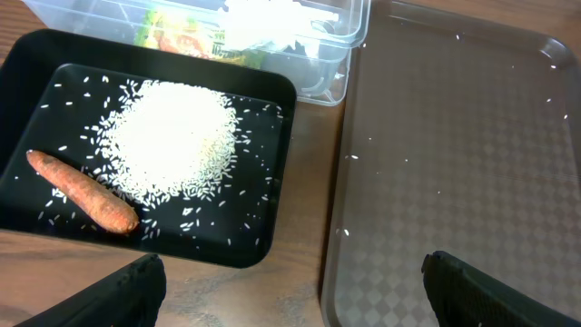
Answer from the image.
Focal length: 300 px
What is the forward (approach-axis) distance from the jaw tips to the carrot stick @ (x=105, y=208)? Measure in centimetres. A rough figure will do. 14 cm.
What distance lies between the black tray @ (x=55, y=57) and the tips of the gripper? Measure in centimetres. A rough figure will do. 36 cm.
Left or right of the claw is the carrot stick? Left.
